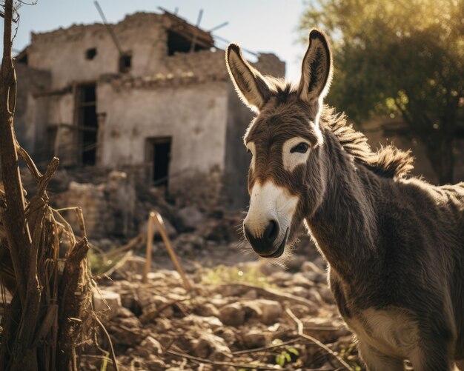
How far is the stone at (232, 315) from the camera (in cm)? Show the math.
Edge pixels: (219, 314), (245, 314)
True size ≈ 29.2 cm
Size in pixels = 245 - 219 = 26 px
Focal length ≈ 530 px
Distance from the camera = focal length × true size / size in pixels = 530 × 29.2 / 26 = 595.2 cm
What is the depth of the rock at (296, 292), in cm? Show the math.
Edge pixels: (287, 288), (309, 293)
True size ≈ 32.6 cm
Size in pixels = √((309 - 287)² + (293 - 288)²) = 23 px
Distance from the camera = focal length × true size / size in pixels = 530 × 32.6 / 23 = 751.2 cm
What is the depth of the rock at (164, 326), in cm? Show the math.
Edge pixels: (155, 325), (172, 325)
True size ≈ 18.0 cm
Size in pixels = 172 - 155 = 17 px
Distance from the camera = focal length × true size / size in pixels = 530 × 18.0 / 17 = 561.2 cm
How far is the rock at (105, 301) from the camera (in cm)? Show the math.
Edge pixels: (109, 290), (109, 317)
True size ≈ 28.2 cm
Size in pixels = 317 - 290 = 27 px
Distance from the camera = focal length × true size / size in pixels = 530 × 28.2 / 27 = 553.6 cm
